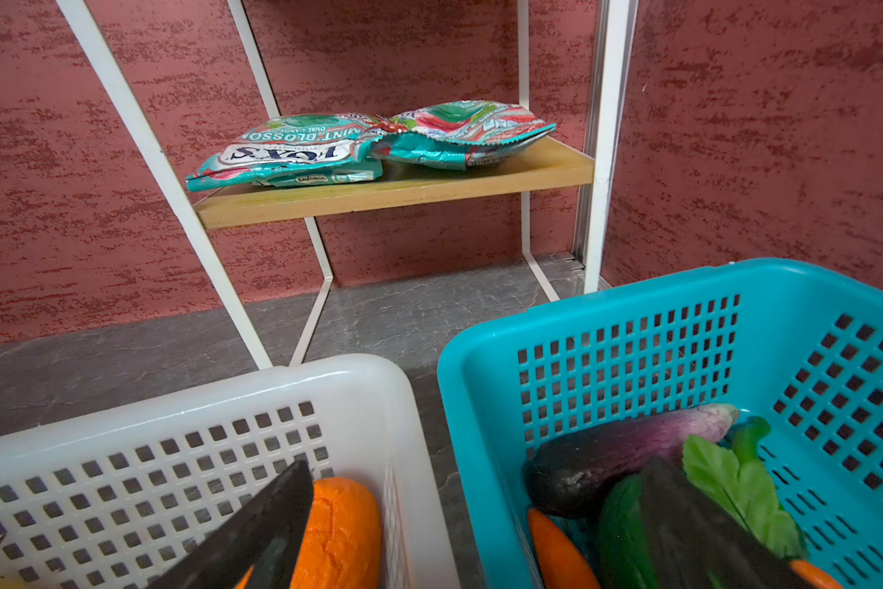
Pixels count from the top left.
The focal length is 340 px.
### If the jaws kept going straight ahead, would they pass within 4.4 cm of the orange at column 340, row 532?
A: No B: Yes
A: No

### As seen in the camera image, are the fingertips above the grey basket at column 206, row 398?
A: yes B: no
B: no

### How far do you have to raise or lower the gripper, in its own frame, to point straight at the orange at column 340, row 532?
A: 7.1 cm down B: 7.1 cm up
A: 7.1 cm down

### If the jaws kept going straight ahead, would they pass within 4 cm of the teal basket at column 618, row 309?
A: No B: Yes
A: No

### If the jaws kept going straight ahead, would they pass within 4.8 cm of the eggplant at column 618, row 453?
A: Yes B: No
B: No

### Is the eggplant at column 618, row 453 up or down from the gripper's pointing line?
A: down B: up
A: down

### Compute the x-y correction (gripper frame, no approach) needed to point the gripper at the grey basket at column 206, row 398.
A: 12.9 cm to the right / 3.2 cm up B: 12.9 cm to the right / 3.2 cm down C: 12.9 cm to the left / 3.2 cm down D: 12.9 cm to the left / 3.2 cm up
C: 12.9 cm to the left / 3.2 cm down

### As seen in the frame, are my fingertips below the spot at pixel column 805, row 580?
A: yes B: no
B: no

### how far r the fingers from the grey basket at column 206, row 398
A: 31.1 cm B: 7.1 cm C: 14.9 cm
C: 14.9 cm

